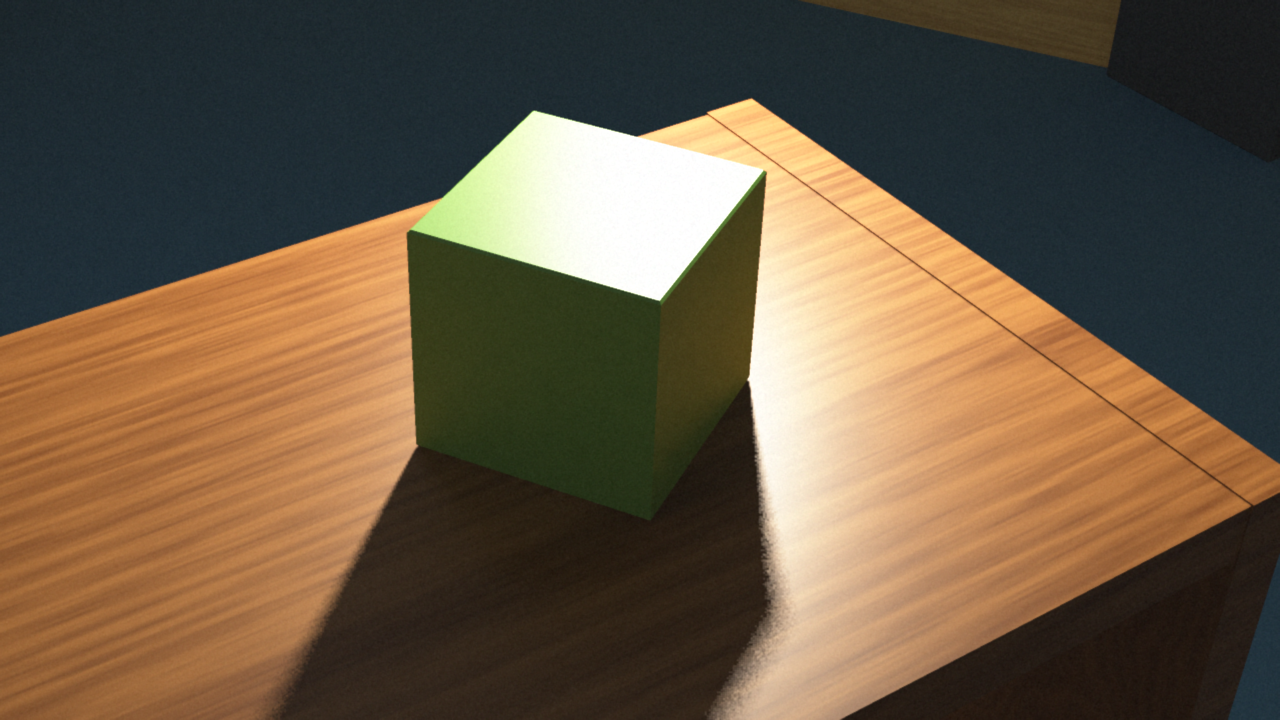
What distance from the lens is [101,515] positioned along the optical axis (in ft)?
1.321

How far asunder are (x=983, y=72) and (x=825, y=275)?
254.2 centimetres

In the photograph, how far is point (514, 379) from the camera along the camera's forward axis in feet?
1.314

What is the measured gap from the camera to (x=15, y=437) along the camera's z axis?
42.2 cm

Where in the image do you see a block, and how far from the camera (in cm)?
(585, 309), 38.2 cm

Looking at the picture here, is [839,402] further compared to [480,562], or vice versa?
[839,402]

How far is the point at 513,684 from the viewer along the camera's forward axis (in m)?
0.368

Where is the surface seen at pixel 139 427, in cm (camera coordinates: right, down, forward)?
(-11.1, 1.5, 42.7)

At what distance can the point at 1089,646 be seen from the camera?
0.481 metres

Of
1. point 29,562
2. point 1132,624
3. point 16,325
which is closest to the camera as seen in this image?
point 29,562

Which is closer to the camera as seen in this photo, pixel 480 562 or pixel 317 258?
pixel 480 562

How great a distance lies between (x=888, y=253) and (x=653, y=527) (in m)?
0.124

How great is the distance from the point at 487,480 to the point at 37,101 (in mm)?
2535

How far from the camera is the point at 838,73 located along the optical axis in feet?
9.603

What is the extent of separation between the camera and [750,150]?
1.751 feet

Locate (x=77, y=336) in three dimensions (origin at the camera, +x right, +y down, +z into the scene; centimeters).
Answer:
(-13.3, -0.6, 45.3)

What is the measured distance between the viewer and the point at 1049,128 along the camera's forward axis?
9.225ft

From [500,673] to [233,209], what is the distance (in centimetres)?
226.5
